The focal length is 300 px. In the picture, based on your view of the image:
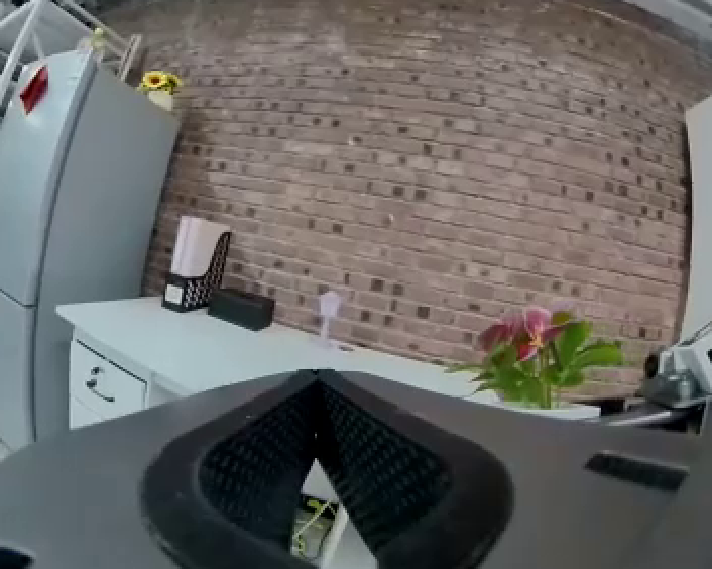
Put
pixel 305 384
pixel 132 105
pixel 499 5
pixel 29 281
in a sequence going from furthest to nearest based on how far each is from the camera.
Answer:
pixel 499 5 → pixel 132 105 → pixel 29 281 → pixel 305 384

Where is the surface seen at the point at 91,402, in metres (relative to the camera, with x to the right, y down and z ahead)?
(-0.722, 0.380, 0.676)

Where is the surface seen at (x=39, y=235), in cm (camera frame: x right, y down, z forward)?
(-96.0, -9.7, 63.1)

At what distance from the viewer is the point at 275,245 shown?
1170 mm

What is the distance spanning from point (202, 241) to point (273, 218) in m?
0.30

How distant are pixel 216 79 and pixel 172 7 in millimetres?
804

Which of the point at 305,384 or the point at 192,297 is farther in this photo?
the point at 192,297

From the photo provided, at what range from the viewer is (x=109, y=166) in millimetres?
819

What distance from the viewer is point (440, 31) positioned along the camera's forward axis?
1.03m

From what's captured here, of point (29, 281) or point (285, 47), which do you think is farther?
point (285, 47)

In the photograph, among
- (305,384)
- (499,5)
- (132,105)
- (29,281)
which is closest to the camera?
(305,384)

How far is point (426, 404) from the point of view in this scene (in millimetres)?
96

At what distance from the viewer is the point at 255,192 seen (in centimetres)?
116.3

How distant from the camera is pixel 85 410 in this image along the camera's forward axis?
0.68 metres

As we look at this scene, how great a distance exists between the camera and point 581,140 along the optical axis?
3.329 ft

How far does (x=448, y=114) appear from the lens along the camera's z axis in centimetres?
105.9

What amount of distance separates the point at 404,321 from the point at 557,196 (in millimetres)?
751

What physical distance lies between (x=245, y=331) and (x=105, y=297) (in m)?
0.61

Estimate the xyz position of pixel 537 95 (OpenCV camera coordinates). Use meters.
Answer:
(0.776, -0.722, 1.016)

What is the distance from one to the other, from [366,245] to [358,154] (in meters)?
0.36

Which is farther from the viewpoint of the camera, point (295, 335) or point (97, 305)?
point (295, 335)

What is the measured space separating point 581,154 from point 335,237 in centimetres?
104.5

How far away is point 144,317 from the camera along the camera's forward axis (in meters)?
0.82
